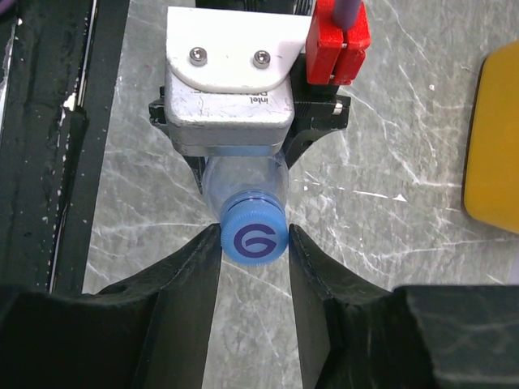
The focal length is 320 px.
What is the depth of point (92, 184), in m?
0.364
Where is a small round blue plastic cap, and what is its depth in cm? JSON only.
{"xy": [255, 231], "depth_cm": 14.2}
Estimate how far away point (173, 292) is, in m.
0.075
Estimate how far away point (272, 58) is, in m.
0.103
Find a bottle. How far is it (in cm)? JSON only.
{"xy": [244, 188], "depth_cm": 14.8}
